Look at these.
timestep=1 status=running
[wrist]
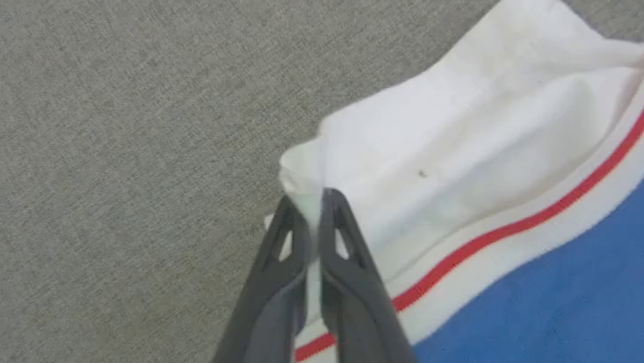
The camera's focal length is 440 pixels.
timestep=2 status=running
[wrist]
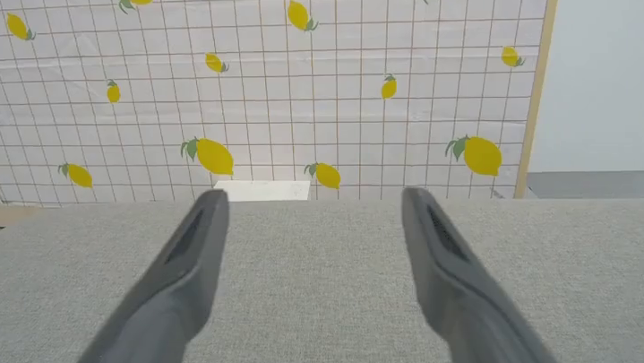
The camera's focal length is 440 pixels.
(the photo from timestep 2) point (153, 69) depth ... 919 mm.
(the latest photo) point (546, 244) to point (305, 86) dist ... 639 mm.
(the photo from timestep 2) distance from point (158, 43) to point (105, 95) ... 184 mm.
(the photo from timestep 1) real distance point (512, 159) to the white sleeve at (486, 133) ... 12 mm.
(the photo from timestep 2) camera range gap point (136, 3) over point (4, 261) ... 455 mm.
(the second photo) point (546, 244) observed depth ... 389 mm.
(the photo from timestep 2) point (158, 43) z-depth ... 892 mm.
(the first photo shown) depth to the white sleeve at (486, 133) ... 142 mm.
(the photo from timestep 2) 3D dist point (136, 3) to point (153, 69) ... 136 mm.
